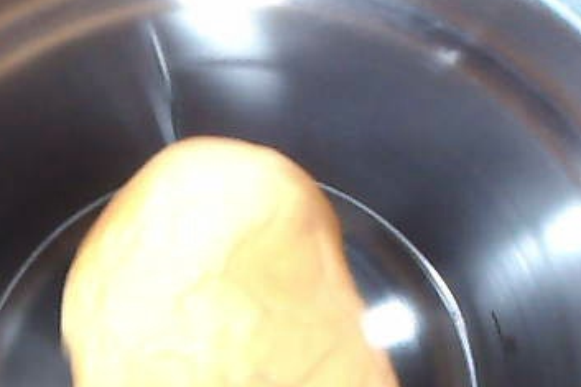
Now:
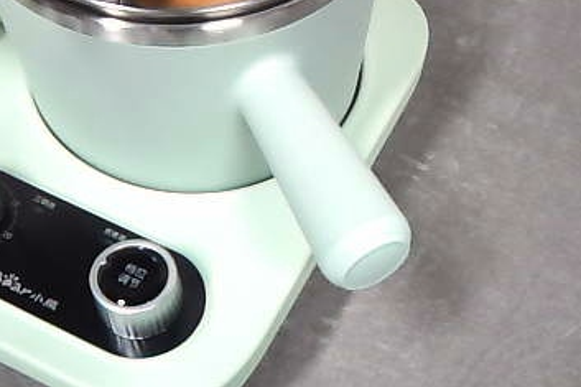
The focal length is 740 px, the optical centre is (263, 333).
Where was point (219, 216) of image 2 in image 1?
out of view
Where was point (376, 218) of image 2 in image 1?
out of view
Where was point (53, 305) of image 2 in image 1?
out of view
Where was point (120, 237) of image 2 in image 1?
out of view
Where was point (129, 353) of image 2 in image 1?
out of view
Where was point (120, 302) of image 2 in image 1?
out of view
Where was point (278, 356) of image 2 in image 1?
out of view
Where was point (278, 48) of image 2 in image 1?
out of view
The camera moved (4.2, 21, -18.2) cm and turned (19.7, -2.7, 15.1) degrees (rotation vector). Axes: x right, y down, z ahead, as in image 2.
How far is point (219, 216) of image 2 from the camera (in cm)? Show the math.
Match in image 1: out of view, so can't triangulate
Depth: about 31.5 cm
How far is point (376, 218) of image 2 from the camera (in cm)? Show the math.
Match in image 1: out of view, so can't triangulate
Depth: about 23.2 cm
